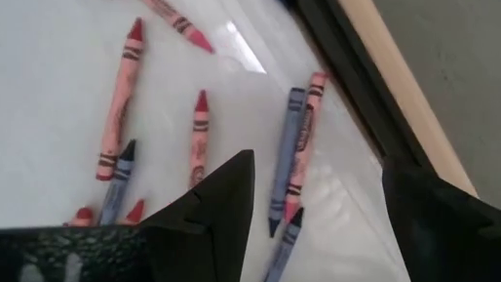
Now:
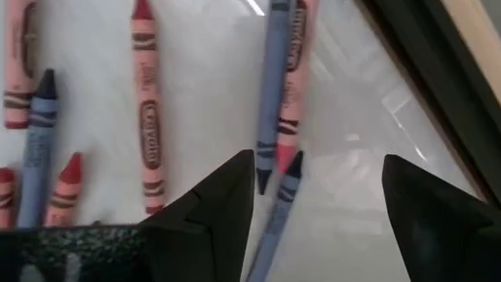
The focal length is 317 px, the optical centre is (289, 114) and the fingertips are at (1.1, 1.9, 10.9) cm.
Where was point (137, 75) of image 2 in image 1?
[194, 148]
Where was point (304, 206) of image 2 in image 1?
[302, 249]
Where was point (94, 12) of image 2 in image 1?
[169, 104]
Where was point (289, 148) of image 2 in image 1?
[293, 205]
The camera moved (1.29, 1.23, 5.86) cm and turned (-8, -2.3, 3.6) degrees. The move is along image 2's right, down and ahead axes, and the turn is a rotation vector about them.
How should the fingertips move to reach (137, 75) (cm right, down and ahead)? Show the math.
In image 1: (194, 148)
Lens distortion: small
Without the rotation = (194, 148) rotated by (8, 2.3, -3.6) degrees = (209, 109)
Shift in x = 209 − 137 = 72 px
Pixels from centre = 209 − 289 = -80 px
Depth = (focal length × move right − pixels from centre × move ahead) / shift = (317 × 1.29 − (-80) × 5.86) / 72 = (408.93 − (-468.8)) / 72 = 877.73 / 72 = 12.2 cm
Right of the camera = (x − centre x) × depth / focal length = (137 − 289) × 12.2 / 317 = -5.8 cm
Down from the camera = (y − centre y) × depth / focal length = (75 − 114) × 12.2 / 317 = -1.5 cm
Offset = (right, down, depth) − fingertips = (-5.8, -1.5, 12.2) − (1.1, 1.9, 10.9) = (-6.9, -3.4, 1.3) cm
Between the fingers? no
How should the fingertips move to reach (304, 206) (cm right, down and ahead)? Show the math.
In image 1: (302, 249)
Lens distortion: small
Without the rotation = (302, 249) rotated by (8, 2.3, -3.6) degrees = (321, 198)
Shift in x = 321 − 304 = 17 px
Pixels from centre = 321 − 289 = 32 px
Depth = (focal length × move right − pixels from centre × move ahead) / shift = (317 × 1.29 − 32 × 5.86) / 17 = (408.93 − 187.52) / 17 = 221.41 / 17 = 13.0 cm
Right of the camera = (x − centre x) × depth / focal length = (304 − 289) × 13.0 / 317 = 0.6 cm
Down from the camera = (y − centre y) × depth / focal length = (206 − 114) × 13.0 / 317 = 3.8 cm
Offset = (right, down, depth) − fingertips = (0.6, 3.8, 13.0) − (1.1, 1.9, 10.9) = (-0.5, 1.9, 2.1) cm
Between the fingers? no
